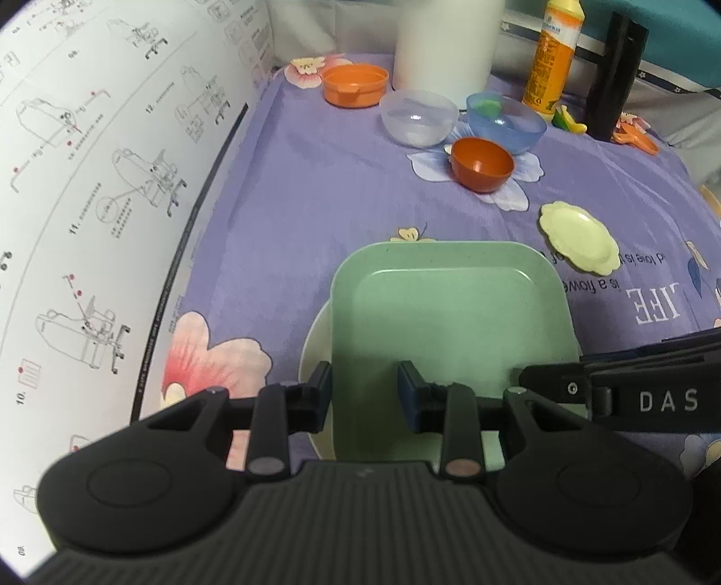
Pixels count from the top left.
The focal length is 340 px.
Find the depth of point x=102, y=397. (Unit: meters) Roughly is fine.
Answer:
0.20 m
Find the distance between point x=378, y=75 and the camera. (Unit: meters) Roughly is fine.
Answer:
0.42 m
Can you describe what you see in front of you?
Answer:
I see a tabletop with a purple flowered cloth and a white sheet of printed diagrams along the left side. A green square tray sits over a round white plate near my black gripper. Farther back are small orange, clear and blue bowls, a scalloped pale yellow dish, a yellow-orange bottle and a black cylinder.
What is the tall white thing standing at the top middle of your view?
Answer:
It is a plain white cylinder, with its top cut off by the edge of the picture.
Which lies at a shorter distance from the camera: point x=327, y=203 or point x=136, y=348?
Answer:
point x=136, y=348
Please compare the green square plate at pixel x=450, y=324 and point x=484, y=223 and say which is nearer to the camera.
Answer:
the green square plate at pixel x=450, y=324
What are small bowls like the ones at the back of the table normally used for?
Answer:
Holding food or small portions.
